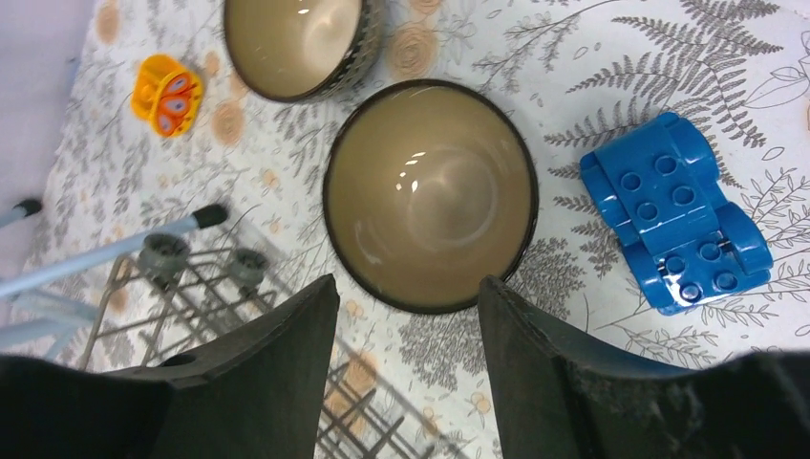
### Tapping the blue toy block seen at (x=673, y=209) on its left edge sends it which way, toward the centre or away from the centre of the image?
away from the centre

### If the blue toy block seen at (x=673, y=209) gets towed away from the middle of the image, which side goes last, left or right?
left

